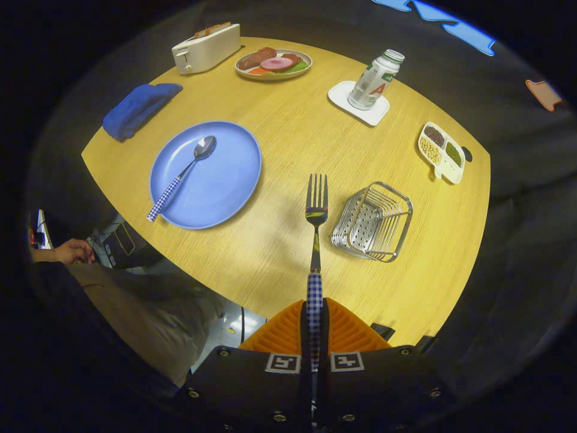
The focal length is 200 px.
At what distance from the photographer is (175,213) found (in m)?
0.291

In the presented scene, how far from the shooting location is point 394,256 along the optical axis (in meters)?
0.218

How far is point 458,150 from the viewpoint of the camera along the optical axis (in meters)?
0.355

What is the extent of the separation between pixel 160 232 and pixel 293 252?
0.781 ft

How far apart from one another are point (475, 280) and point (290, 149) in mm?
553

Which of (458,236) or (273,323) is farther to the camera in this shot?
(458,236)

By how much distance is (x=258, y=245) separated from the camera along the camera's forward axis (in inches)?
11.79

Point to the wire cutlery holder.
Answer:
(373, 221)

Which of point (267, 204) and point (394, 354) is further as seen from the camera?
point (267, 204)

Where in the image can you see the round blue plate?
[228, 180]

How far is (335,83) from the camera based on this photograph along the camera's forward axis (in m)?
0.375

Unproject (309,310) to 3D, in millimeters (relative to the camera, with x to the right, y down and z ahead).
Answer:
(13, 75, 123)

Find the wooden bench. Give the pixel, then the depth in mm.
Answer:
[288, 150], 329 mm

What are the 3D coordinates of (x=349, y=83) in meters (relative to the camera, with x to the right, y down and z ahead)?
(0.135, -0.390, 0.370)

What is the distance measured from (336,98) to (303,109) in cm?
8.7

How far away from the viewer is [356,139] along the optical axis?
343 millimetres

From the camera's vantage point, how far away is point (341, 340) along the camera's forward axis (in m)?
0.081

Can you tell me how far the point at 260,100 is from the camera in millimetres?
349

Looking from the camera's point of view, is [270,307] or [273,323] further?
[270,307]

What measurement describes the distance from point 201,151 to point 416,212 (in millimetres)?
414
